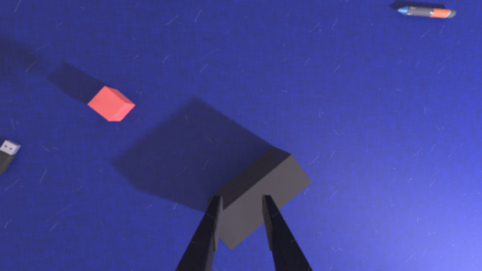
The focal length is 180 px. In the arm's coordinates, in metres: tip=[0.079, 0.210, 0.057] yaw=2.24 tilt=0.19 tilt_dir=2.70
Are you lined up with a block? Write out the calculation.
Block: pixel (249, 189)
Spot straight below the gripper: (228, 168)
Error right in the image ≈ 0.016 m
Error up in the image ≈ -0.007 m
Image right, in the arm's axes = (cos(yaw), sin(yaw)) = (cos(2.24), sin(2.24)) = (-0.620, 0.784)
Image up, in the arm's axes = (-sin(yaw), cos(yaw)) = (-0.784, -0.620)
Move = error right * image right + error up * image up = 0.016 * (-0.620, 0.784) + (-0.007) * (-0.784, -0.620) = (-0.004, 0.017) m
Target = tip + move = (0.079, 0.210) + (-0.004, 0.017) = (0.075, 0.227) m
Length of the move = sqrt((-0.004)^2 + 0.017^2) = 0.017 m
Lined up (within 0.02 m)? 0.017 < 0.02, so yes
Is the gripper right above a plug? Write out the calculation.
Plug: pixel (7, 154)
Spot straight below the gripper: (228, 168)
Error right in the image ≈ -0.244 m
Error up in the image ≈ 0.033 m
Image right, in the arm's axes = (cos(yaw), sin(yaw)) = (cos(2.24), sin(2.24)) = (-0.620, 0.784)
Image up, in the arm's axes = (-sin(yaw), cos(yaw)) = (-0.784, -0.620)
Move = error right * image right + error up * image up = -0.244 * (-0.620, 0.784) + 0.033 * (-0.784, -0.620) = (0.125, -0.212) m
Target = tip + move = (0.079, 0.210) + (0.125, -0.212) = (0.204, -0.002) m
Length of the move = sqrt(0.125^2 + (-0.212)^2) = 0.246 m
Lined up (within 0.02 m)? 0.246 >= 0.02, so no
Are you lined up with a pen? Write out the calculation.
Pen: pixel (426, 12)
Spot straight below the gripper: (228, 168)
Error right in the image ≈ 0.298 m
Error up in the image ≈ 0.222 m
Image right, in the arm's axes = (cos(yaw), sin(yaw)) = (cos(2.24), sin(2.24)) = (-0.620, 0.784)
Image up, in the arm's axes = (-sin(yaw), cos(yaw)) = (-0.784, -0.620)
Move = error right * image right + error up * image up = 0.298 * (-0.620, 0.784) + 0.222 * (-0.784, -0.620) = (-0.359, 0.096) m
Target = tip + move = (0.079, 0.210) + (-0.359, 0.096) = (-0.280, 0.306) m
Length of the move = sqrt((-0.359)^2 + 0.096^2) = 0.372 m
Lined up (within 0.02 m)? 0.372 >= 0.02, so no
